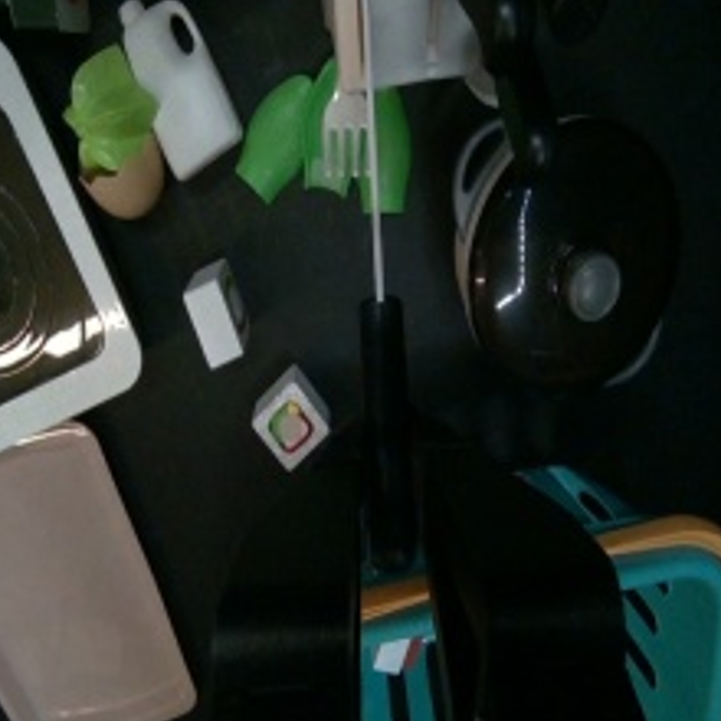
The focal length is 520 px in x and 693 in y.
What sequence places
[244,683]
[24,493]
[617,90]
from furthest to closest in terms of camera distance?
1. [24,493]
2. [617,90]
3. [244,683]

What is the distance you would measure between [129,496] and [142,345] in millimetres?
106

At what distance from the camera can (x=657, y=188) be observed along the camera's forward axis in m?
0.255

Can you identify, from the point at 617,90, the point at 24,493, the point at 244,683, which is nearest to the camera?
the point at 244,683

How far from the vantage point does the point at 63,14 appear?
0.239 meters

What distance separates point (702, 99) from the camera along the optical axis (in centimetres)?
30.4

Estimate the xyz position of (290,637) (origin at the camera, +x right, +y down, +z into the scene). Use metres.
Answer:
(-0.010, 0.029, 0.071)

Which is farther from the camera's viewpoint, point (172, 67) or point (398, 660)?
point (398, 660)

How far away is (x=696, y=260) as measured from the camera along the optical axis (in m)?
0.331

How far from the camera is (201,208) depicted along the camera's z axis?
0.302 metres

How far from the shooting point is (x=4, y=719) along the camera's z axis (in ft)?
1.333

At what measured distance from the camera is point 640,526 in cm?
25.5

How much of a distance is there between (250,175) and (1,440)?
0.187m

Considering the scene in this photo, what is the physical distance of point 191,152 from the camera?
10.49 inches

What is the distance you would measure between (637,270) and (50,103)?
0.316m

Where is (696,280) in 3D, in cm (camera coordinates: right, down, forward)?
(22.0, -3.9, 33.5)

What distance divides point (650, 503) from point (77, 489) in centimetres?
41.5

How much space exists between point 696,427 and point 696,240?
0.105 m

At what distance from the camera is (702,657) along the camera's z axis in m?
0.286

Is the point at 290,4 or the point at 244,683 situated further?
the point at 290,4

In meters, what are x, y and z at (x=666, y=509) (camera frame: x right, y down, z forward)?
(0.232, 0.085, 0.385)

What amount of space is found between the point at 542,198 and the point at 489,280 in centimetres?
3.8

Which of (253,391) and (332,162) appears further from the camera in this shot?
(253,391)
